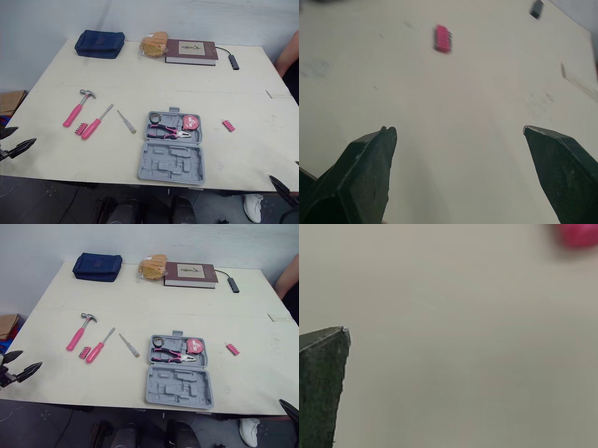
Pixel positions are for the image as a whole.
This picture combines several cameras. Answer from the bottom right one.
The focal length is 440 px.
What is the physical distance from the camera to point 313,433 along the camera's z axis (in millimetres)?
77

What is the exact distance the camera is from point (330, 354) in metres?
0.091

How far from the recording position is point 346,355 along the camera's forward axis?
0.102m

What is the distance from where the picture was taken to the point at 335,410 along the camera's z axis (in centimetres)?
9.2

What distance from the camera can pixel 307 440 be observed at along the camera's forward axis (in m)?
0.074

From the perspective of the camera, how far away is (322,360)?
0.279 feet
